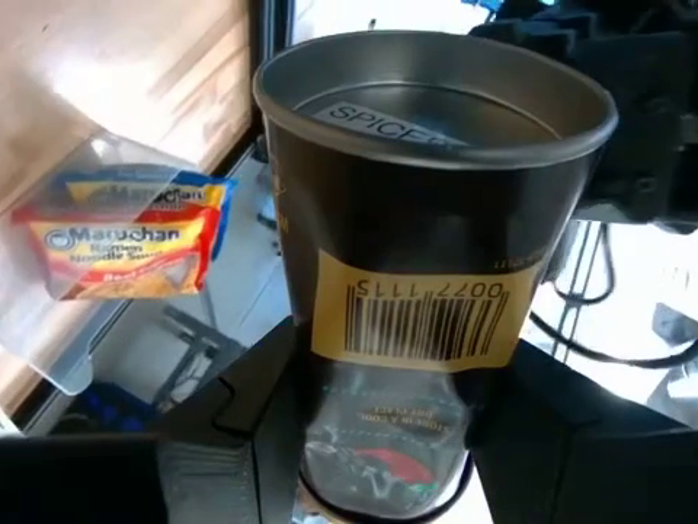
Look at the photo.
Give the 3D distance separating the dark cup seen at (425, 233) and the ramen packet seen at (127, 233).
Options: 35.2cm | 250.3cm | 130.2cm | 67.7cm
35.2cm
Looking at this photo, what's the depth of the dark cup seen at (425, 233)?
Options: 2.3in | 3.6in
2.3in
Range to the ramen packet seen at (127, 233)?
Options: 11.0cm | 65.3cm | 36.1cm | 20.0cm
36.1cm
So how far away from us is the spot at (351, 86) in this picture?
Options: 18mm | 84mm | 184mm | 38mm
84mm
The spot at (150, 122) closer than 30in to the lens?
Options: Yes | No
Yes
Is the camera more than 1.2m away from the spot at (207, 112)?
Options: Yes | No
No
